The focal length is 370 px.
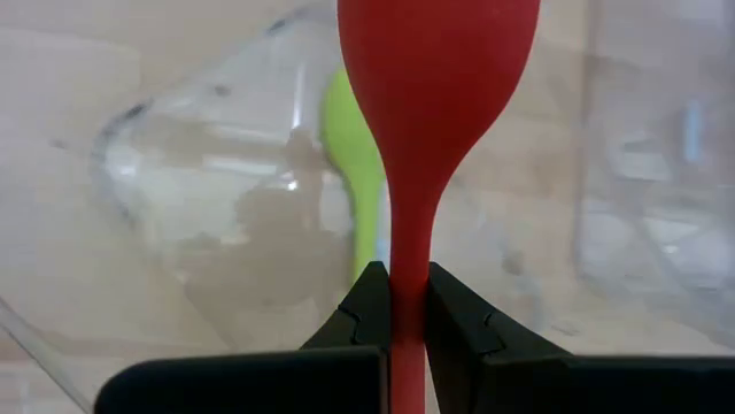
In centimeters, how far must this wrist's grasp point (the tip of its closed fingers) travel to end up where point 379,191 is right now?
8.9

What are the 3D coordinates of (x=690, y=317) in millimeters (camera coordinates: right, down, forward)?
(224, 75, 257)

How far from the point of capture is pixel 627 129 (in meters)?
0.241

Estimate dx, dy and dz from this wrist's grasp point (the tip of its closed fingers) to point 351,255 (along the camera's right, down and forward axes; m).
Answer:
(-0.020, 0.004, 0.082)

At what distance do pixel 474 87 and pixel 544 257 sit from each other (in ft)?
0.577

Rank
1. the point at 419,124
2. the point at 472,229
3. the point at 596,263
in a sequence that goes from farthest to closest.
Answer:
the point at 596,263, the point at 472,229, the point at 419,124

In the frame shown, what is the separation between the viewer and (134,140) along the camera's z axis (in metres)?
0.165

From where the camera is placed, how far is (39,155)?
0.156 meters

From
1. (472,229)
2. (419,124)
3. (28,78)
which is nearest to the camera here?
(419,124)

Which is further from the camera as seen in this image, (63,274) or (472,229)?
(472,229)

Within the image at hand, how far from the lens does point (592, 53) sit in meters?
0.232

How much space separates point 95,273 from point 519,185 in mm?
221

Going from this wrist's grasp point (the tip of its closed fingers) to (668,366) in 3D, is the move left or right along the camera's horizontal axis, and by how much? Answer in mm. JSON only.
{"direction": "right", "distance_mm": 18}

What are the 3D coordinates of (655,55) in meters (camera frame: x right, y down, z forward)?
(0.190, -0.103, 0.245)

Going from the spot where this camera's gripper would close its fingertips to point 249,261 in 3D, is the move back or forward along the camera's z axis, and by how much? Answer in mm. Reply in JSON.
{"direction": "forward", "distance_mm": 70}

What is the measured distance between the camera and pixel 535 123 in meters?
0.222

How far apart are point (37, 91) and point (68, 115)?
0.047 ft

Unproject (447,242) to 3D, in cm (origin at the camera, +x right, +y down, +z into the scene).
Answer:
(4.3, 1.7, 20.7)

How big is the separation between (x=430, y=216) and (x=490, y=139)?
143 millimetres

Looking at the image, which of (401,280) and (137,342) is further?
(137,342)

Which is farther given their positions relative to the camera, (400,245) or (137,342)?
(137,342)

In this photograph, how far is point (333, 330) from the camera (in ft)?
0.219

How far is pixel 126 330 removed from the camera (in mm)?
166

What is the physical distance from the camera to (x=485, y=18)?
0.074m

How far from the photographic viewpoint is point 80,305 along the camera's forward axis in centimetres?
16.1

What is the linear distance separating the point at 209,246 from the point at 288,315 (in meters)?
0.051

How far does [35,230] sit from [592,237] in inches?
11.54
